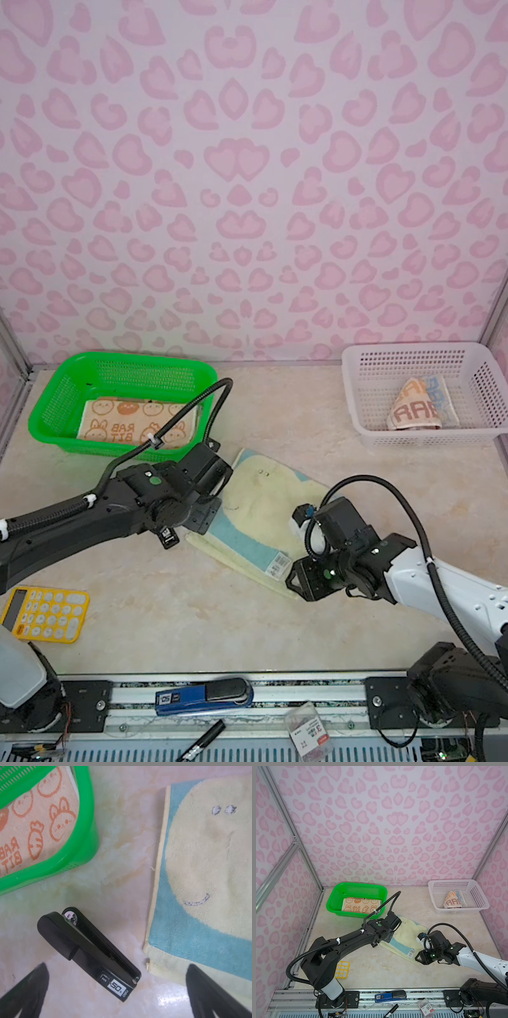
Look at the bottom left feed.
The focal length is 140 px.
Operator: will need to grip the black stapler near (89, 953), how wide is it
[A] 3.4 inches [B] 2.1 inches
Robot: [B]
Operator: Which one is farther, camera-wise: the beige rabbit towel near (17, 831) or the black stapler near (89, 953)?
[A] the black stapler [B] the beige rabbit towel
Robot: [B]
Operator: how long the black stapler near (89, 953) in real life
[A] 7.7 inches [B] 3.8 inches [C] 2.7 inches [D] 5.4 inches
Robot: [D]
